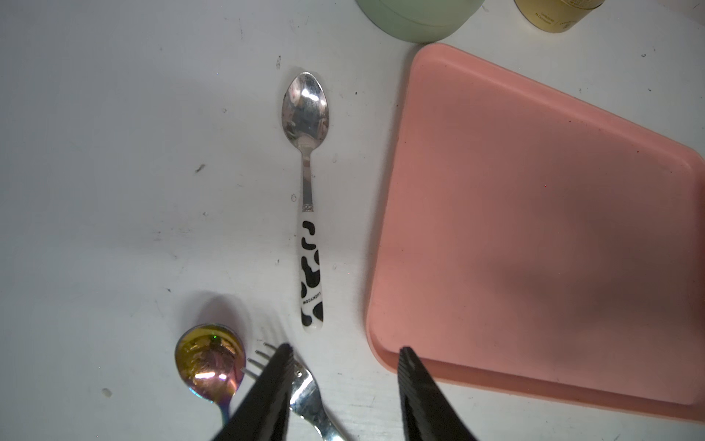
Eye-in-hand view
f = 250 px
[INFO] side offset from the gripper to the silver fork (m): 0.031 left
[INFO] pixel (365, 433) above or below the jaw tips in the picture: below
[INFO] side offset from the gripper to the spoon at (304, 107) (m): 0.035 left
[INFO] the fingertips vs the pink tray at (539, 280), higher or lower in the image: lower
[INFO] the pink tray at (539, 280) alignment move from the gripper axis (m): 0.178 right, 0.066 down
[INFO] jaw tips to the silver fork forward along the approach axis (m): 0.038
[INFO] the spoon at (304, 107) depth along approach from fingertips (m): 0.149
